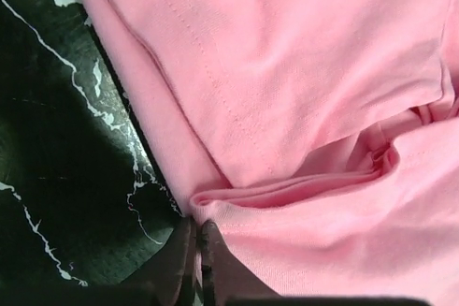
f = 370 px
What's the depth to the pink cloth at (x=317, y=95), in cm? Digits only.
15.1
What's the horizontal offset of the pink cloth from the tool tip in this view, in cm?
right 4.8
